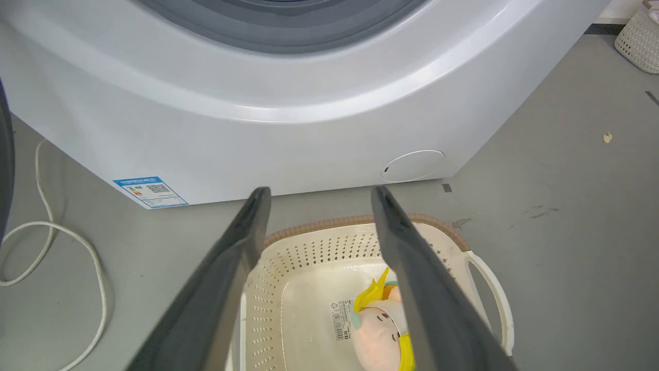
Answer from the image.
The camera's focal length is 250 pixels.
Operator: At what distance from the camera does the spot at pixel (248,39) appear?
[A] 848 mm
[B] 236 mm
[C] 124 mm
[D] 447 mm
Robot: [B]
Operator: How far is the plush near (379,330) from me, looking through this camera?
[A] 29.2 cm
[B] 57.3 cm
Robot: [A]
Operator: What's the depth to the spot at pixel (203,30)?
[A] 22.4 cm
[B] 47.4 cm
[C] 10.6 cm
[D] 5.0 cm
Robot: [A]
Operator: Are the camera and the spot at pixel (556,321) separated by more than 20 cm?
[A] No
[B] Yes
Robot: [B]
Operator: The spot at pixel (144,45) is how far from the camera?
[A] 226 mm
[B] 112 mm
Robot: [A]
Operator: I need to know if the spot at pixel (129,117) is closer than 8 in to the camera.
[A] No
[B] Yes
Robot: [A]
